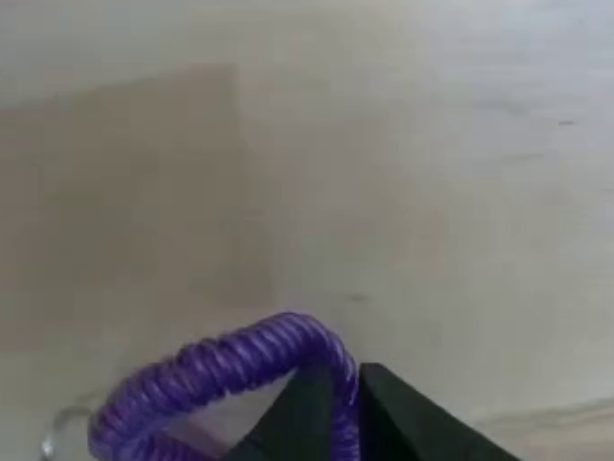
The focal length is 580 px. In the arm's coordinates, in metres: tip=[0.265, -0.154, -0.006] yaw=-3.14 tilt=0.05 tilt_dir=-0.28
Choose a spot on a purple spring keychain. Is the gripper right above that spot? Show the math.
Purple spring keychain: at (213, 397)
Going straight down, the gripper lands at: (353, 388)
Offset right in the picture ≈ -0.026 m
Offset up in the picture ≈ 0.002 m
Picture right, in the arm's axes = (cos(yaw), sin(yaw)) = (cos(-3.14), sin(-3.14)) = (-1.000, -0.002)
Picture up, in the arm's axes = (-sin(yaw), cos(yaw)) = (0.002, -1.000)
Move = offset right × picture right + offset up × picture up = -0.026 × (-1.000, -0.002) + 0.002 × (0.002, -1.000) = (0.026, -0.002) m
Goal = tip + move = (0.265, -0.154) + (0.026, -0.002) = (0.291, -0.156) m
Length of the move = √(0.026² + (-0.002)²) = 0.026 m
Lined up (within 0.02 m)? 0.026 ≥ 0.02, so no
